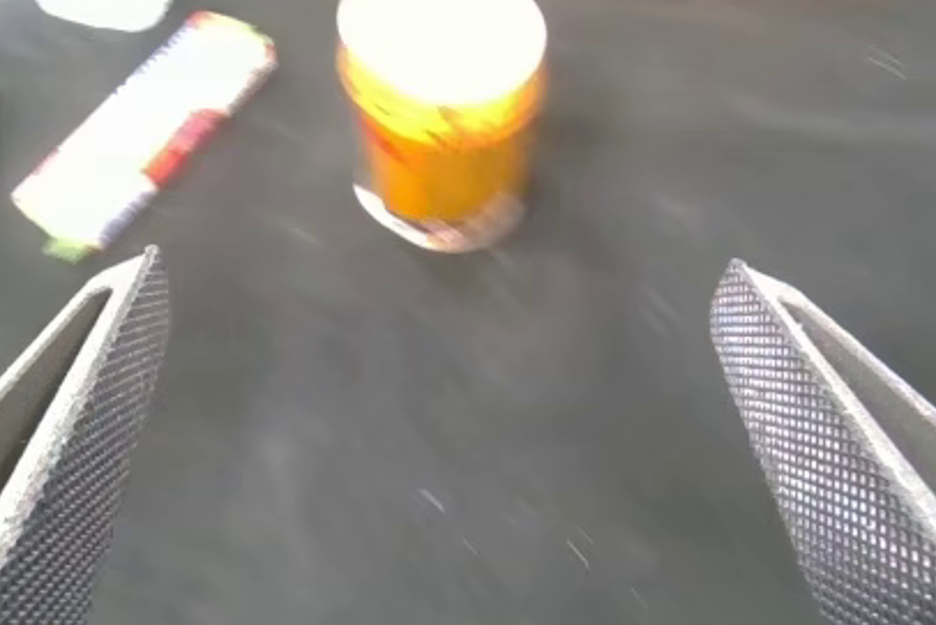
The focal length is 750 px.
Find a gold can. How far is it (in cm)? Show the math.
Pixel: (443, 102)
Edges: (351, 100), (540, 100)
Span in the image = 540 - 351 = 189 px
Physical span ~ 6.5 cm
Depth = focal length * physical span / span in the image = 750 * 6.5 / 189 = 25.8 cm
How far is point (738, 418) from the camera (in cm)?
26.6
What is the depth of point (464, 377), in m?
0.281
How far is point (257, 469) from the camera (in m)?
0.272
